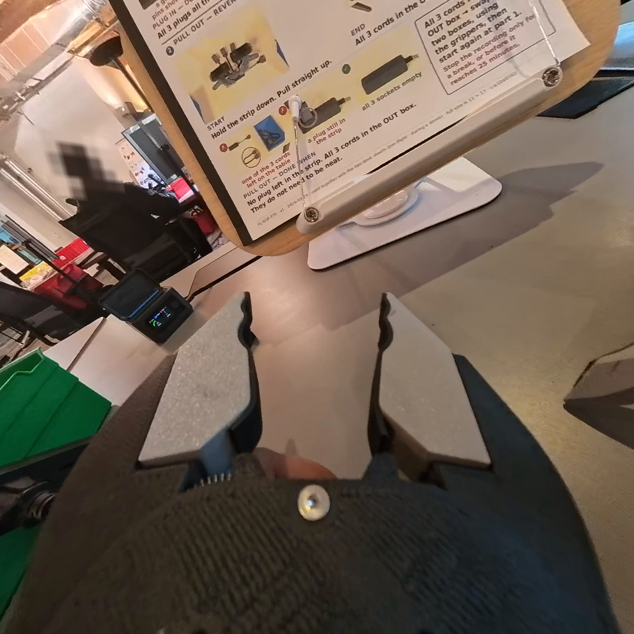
depth to point (584, 240) (m): 0.192
depth to point (498, 24) (m): 0.195
depth to point (397, 228) (m): 0.310
depth to point (29, 89) (m): 3.907
depth to point (33, 536) (m): 0.228
depth to point (19, 255) (m): 3.545
viewer distance to point (205, 159) (m): 0.225
